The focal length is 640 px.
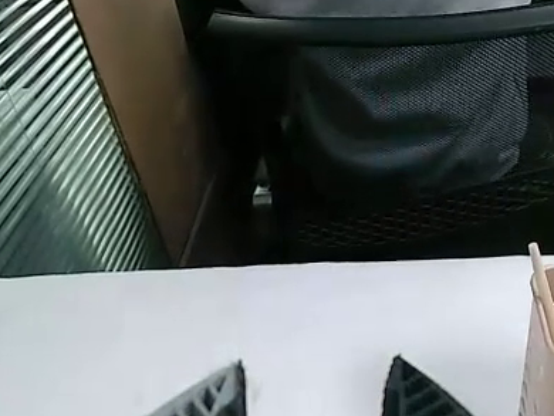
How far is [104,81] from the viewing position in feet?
3.741

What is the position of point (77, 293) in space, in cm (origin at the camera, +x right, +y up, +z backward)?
(-20.3, -8.7, -65.0)

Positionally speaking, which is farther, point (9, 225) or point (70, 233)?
point (70, 233)

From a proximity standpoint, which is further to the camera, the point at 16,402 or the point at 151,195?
the point at 151,195

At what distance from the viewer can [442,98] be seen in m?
0.796

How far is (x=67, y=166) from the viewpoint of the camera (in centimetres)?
102.8

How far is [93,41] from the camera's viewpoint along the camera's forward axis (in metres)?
1.114

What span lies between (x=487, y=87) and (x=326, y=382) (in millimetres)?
449

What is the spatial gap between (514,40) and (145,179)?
0.780m

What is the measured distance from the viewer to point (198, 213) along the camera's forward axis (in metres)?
1.559

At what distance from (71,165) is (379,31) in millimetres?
569

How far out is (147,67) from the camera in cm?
131.9

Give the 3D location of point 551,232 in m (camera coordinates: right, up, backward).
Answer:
(0.391, -0.035, -0.911)

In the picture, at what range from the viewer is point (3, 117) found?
88.7cm

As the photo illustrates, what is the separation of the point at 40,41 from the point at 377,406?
2.500 feet

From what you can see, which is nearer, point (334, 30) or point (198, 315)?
point (198, 315)

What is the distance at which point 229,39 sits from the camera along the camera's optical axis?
711 millimetres
